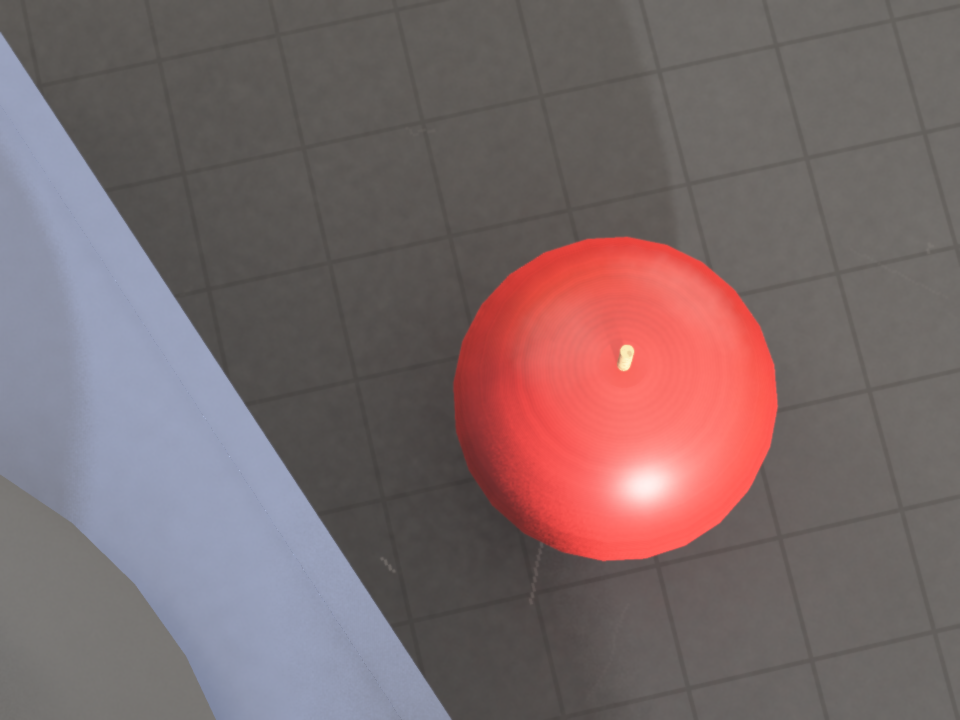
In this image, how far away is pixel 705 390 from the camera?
51.6 cm

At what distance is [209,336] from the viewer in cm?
57.4

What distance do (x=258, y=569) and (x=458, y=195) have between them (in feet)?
0.612

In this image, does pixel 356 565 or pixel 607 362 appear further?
pixel 356 565

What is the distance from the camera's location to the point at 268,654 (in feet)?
1.334

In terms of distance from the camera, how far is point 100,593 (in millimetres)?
388

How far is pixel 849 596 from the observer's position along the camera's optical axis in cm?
56.3

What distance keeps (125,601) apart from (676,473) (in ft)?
0.512

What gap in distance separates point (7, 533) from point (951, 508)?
9.48 inches

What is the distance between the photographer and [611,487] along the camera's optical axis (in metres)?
0.516

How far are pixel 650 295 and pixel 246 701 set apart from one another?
146 mm

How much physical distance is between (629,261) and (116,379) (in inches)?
5.49

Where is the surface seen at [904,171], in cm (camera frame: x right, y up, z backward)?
(9.0, 4.0, -58.4)

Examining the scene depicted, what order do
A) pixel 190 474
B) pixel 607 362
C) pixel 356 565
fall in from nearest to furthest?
1. pixel 190 474
2. pixel 607 362
3. pixel 356 565

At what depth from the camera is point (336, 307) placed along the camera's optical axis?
57.6 centimetres

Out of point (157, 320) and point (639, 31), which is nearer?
point (157, 320)

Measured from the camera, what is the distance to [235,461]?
1.354ft

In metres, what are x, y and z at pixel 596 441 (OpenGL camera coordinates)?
(0.022, -0.015, -0.513)

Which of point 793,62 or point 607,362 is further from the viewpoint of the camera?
point 793,62

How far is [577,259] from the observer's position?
52.8 cm

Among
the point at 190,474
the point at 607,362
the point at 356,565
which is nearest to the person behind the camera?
the point at 190,474

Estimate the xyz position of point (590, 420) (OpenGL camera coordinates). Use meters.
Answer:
(0.020, -0.011, -0.513)

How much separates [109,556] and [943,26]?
0.259 meters
